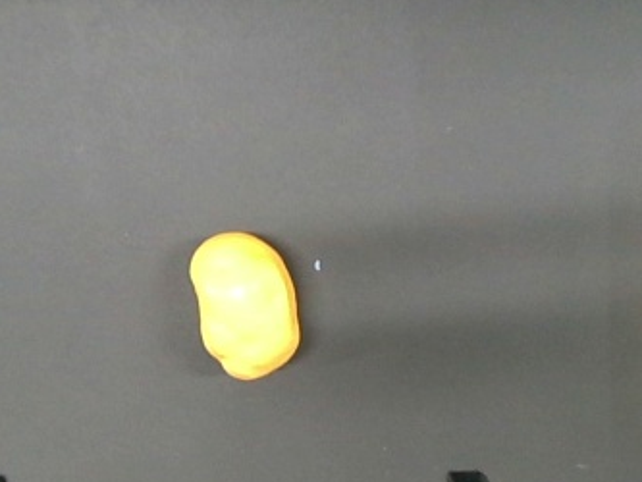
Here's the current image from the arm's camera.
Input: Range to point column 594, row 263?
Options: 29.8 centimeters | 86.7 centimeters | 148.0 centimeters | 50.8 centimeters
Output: 50.8 centimeters
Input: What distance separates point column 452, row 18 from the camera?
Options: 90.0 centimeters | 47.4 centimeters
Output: 47.4 centimeters
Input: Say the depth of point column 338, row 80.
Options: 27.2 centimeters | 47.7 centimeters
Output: 47.7 centimeters
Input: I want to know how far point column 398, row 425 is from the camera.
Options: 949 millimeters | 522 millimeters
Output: 522 millimeters
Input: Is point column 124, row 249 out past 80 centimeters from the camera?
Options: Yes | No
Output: No
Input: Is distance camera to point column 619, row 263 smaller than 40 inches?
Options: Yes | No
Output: Yes
